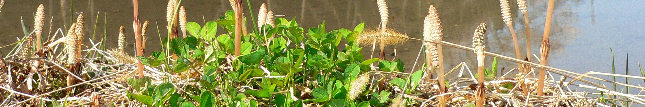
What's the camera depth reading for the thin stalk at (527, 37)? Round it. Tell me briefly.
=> Roughly 74 cm from the viewpoint.
